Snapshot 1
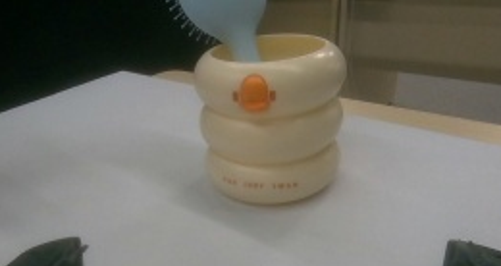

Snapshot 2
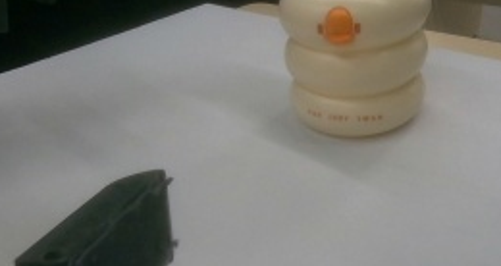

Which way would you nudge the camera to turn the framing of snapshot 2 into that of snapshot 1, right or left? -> right
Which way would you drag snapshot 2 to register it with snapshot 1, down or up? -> down
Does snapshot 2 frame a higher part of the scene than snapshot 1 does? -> no
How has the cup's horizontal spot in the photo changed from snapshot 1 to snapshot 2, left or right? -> right
